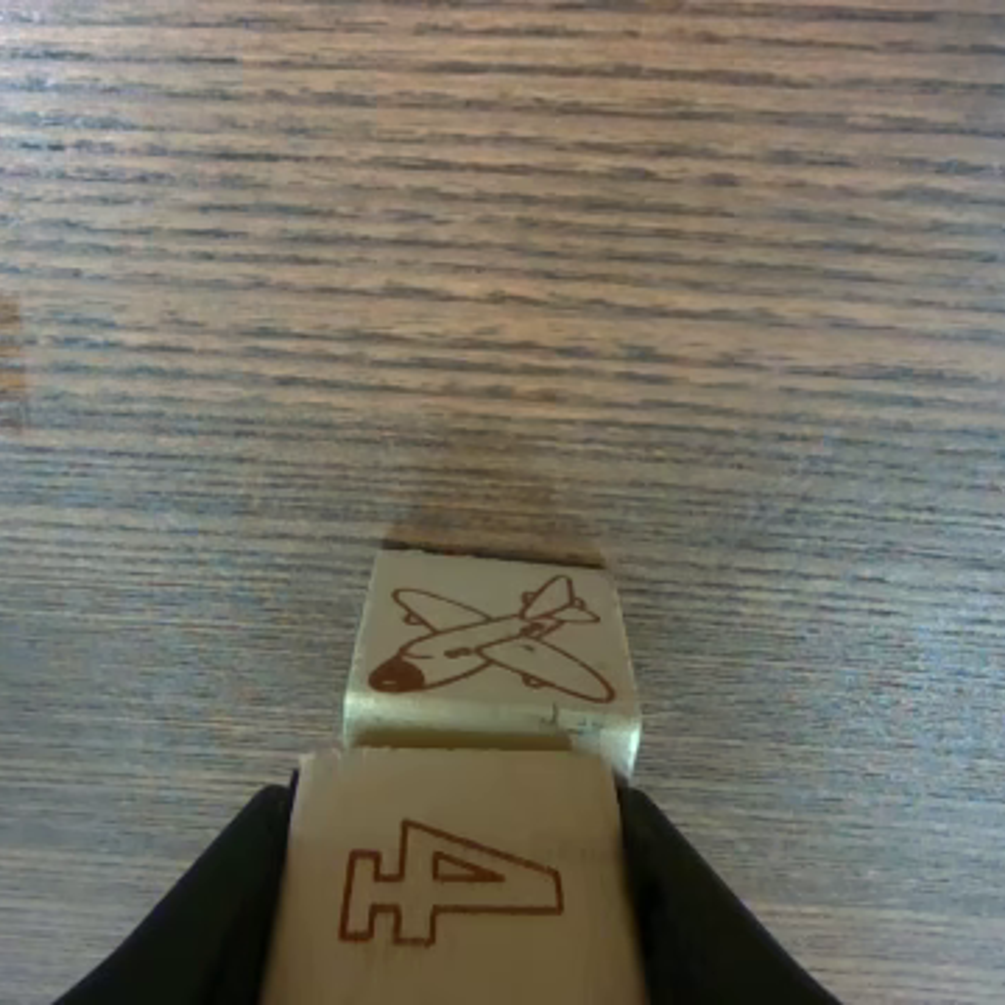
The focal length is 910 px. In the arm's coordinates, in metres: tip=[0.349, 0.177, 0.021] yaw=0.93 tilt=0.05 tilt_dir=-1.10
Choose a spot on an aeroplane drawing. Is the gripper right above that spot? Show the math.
Aeroplane drawing: pixel (475, 640)
Where the gripper would land: (462, 648)
Gap right in the picture ≈ 0.002 m
Gap up in the picture ≈ 0.014 m
Picture right, in the arm's axes = (cos(yaw), sin(yaw)) = (cos(0.93), sin(0.93)) = (0.598, 0.802)
Picture up, in the arm's axes = (-sin(yaw), cos(yaw)) = (-0.802, 0.598)
Move = gap right × picture right + gap up × picture up = 0.002 × (0.598, 0.802) + 0.014 × (-0.802, 0.598) = (-0.010, 0.010) m
Target = tip + move = (0.349, 0.177) + (-0.010, 0.010) = (0.339, 0.187) m
Length of the move = √((-0.010)² + 0.010²) = 0.014 m
Lined up (within 0.02 m)? 0.014 < 0.02, so yes
